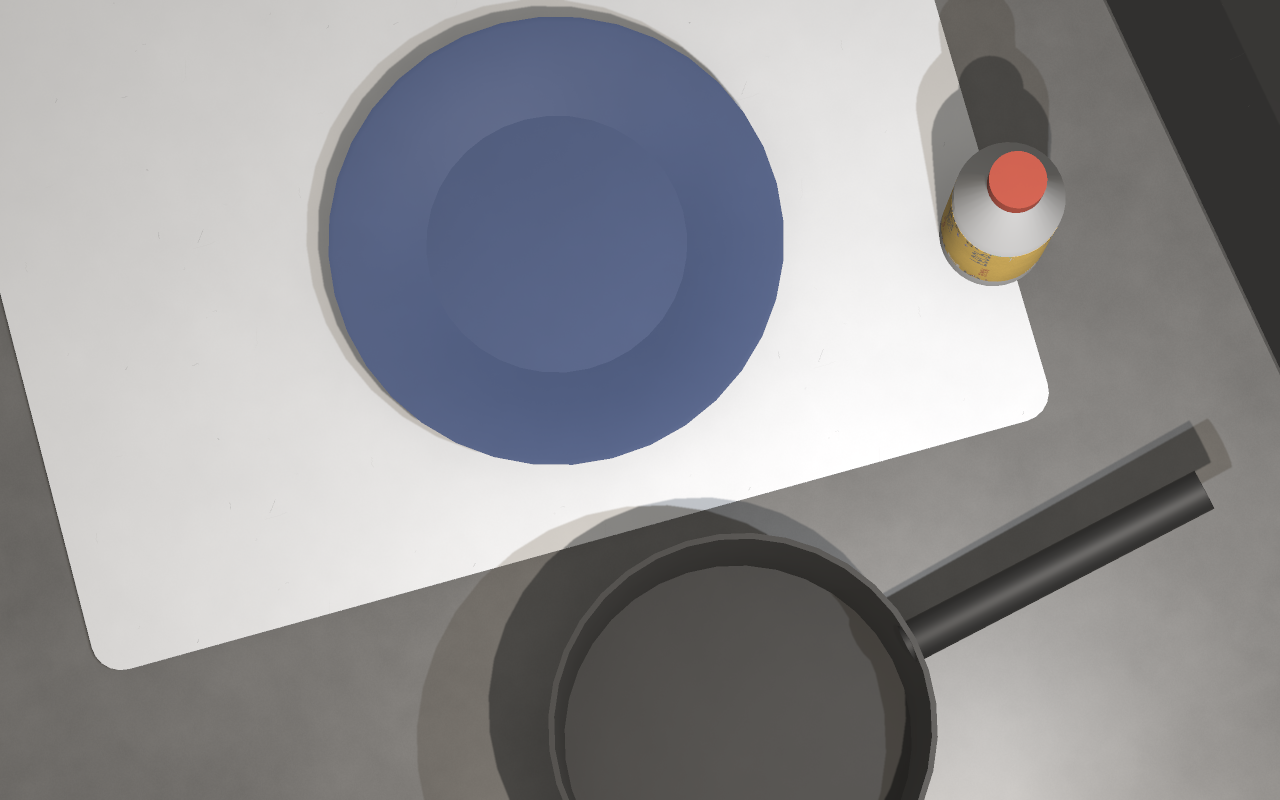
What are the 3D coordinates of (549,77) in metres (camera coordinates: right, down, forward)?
(-0.050, -0.178, 2.161)

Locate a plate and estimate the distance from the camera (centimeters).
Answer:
(556,240), 215.5 centimeters

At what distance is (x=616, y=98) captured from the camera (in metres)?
2.16

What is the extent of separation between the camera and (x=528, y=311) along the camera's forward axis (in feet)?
7.05

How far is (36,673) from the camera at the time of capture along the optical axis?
212.8 centimetres

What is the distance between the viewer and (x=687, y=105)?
2156mm

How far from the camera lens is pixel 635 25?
7.139 feet

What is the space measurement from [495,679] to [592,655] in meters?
0.05

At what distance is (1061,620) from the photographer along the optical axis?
6.992 feet

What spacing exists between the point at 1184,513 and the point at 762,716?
0.27 meters

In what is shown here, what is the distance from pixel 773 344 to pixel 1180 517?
0.27m

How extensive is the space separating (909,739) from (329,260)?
1.343ft

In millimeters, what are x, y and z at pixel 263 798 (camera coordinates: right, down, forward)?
(-204, 216, 2118)

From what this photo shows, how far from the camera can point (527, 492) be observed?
214.0 centimetres

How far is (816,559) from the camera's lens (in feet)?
6.69
